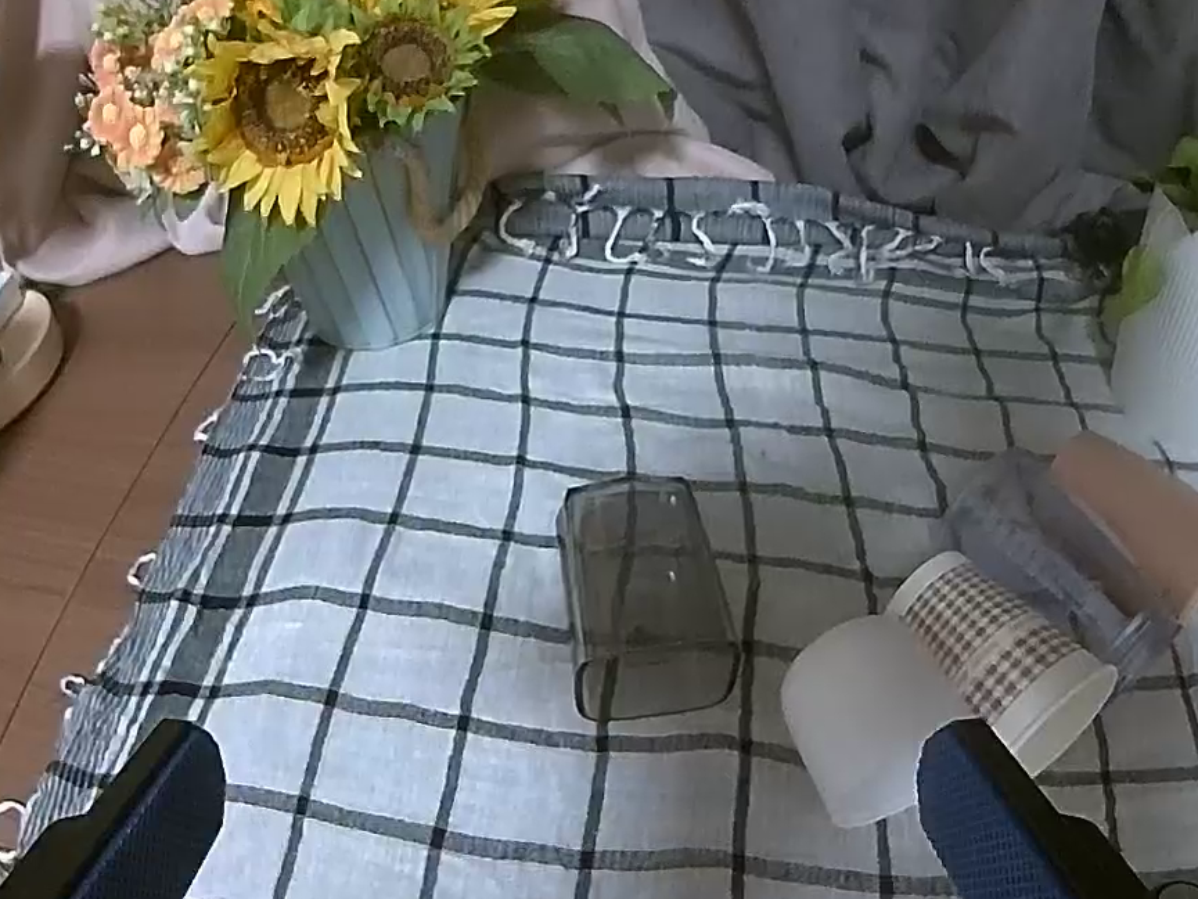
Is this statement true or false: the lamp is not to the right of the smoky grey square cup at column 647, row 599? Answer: true
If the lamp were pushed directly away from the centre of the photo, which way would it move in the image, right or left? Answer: left
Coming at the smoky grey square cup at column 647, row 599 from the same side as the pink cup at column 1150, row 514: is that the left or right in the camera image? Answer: right
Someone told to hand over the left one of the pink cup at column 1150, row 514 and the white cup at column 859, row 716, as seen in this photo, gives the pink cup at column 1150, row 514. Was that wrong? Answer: yes
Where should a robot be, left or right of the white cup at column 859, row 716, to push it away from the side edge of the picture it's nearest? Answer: right
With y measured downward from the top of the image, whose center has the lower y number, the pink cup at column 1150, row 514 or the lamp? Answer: the lamp
